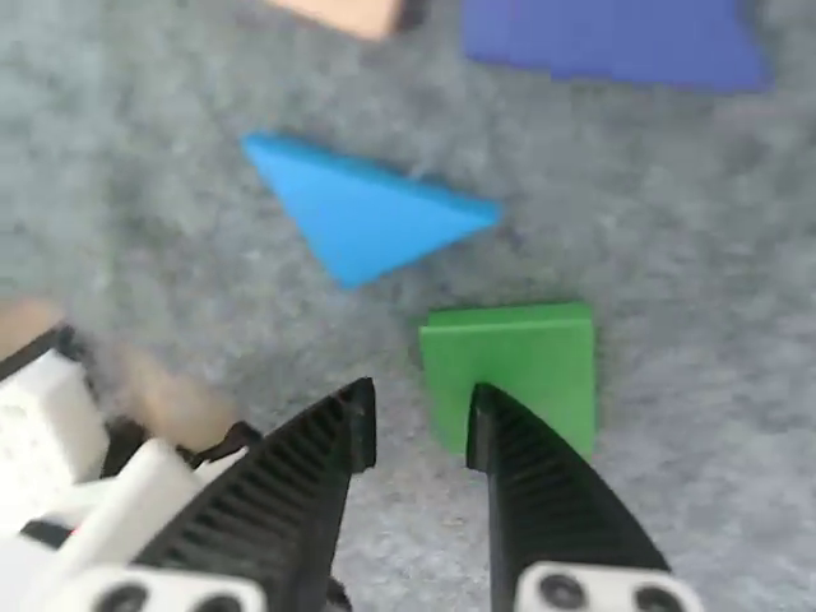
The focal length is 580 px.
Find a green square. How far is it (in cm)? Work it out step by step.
Position in the image: (513, 364)
Endpoints: (427, 385), (595, 381)
Size in pixels = √((595 − 427)² + (385 − 381)²) = 168 px
Real size ≈ 3.5 cm
Distance = focal length × real size ÷ size in pixels = 580 × 3.5 ÷ 168 = 12.1 cm
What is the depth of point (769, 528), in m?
0.135
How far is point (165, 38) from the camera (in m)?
0.104
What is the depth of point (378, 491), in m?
0.151
